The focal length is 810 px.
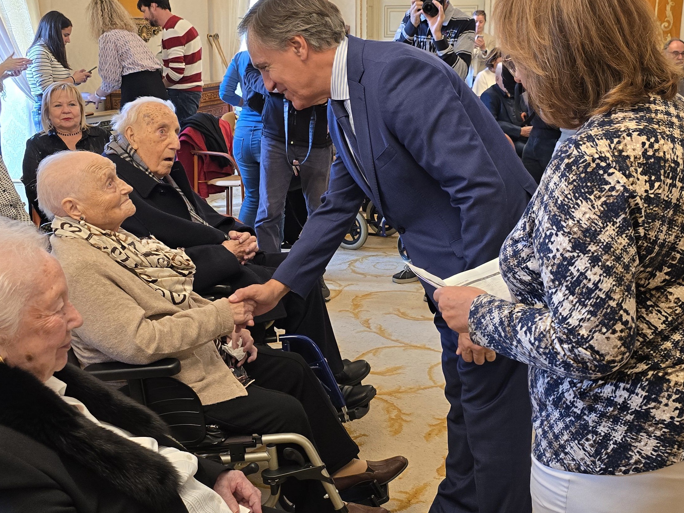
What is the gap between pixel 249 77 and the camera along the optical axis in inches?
164

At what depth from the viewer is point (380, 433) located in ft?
9.41

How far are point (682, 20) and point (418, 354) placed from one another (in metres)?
7.44

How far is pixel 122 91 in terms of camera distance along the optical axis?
5.14 meters

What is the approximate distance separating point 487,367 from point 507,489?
280 mm

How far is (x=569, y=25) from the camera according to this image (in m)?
1.09

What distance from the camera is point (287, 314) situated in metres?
2.83

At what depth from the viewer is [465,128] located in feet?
5.58

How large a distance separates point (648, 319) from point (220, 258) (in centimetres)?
185

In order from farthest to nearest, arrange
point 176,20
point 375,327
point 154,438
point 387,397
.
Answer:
point 176,20
point 375,327
point 387,397
point 154,438

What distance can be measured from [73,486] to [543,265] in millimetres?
752

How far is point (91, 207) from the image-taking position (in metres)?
2.10

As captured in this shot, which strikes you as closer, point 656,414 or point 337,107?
point 656,414

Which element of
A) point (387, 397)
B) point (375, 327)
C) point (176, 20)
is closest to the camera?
point (387, 397)

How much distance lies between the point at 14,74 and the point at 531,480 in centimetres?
435

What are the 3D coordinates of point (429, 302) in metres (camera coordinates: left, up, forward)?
(-0.22, -0.12, 2.02)

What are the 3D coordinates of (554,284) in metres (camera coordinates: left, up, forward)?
(-0.28, -0.04, 1.05)

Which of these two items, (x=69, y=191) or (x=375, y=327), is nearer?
(x=69, y=191)

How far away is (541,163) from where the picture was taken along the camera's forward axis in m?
4.87

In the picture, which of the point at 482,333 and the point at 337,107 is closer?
the point at 482,333

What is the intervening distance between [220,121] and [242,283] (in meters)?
2.65

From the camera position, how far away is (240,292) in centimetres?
216

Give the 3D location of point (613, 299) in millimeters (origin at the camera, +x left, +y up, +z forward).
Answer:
(-342, -55, 1005)
